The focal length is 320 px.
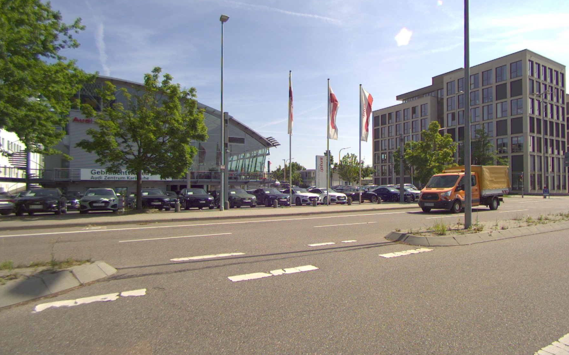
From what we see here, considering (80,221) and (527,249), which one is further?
(80,221)

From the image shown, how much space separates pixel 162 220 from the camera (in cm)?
1317

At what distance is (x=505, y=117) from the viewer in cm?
6144

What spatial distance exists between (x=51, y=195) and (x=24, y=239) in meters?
10.2

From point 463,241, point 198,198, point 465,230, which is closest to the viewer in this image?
point 463,241

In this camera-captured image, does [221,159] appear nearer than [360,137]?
Yes

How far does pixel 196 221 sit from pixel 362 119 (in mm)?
16096

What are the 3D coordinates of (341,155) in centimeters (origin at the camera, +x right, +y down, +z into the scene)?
(972, -370, 5379)

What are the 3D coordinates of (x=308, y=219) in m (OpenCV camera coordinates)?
(0.97, 1.64, 12.89)

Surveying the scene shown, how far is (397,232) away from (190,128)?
12120 millimetres

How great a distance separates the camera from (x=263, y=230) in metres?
9.78

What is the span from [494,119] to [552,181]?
17578 mm

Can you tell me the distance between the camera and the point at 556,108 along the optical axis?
65390 mm

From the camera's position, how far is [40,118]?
1258cm

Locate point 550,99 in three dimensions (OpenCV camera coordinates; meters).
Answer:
(55.27, -15.54, 64.09)

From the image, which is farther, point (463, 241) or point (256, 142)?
point (256, 142)

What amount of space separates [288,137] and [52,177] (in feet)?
74.3

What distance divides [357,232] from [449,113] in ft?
245

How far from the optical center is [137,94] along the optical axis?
17.7m

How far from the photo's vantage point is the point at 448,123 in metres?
72.0

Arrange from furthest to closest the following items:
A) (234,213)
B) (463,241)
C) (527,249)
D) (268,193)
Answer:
(268,193) → (234,213) → (463,241) → (527,249)

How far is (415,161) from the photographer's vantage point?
92.6ft

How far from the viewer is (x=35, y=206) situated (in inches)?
635
